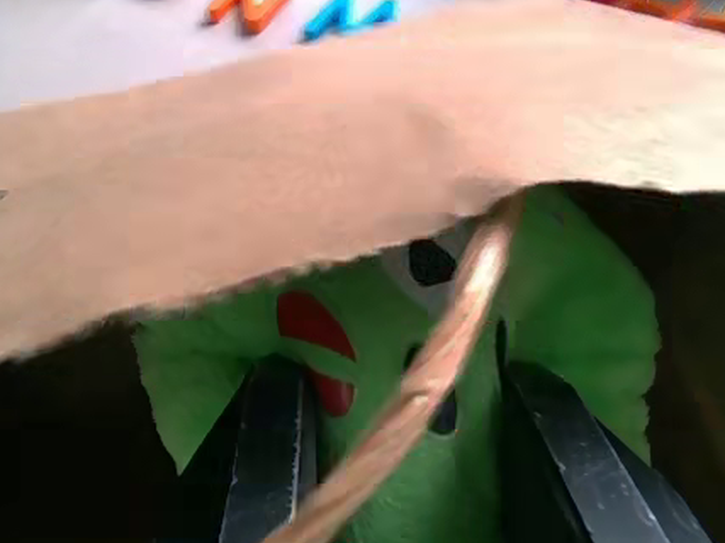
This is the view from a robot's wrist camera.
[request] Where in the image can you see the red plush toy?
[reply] no red plush toy in view
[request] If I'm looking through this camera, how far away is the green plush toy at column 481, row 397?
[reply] approx. 83 millimetres
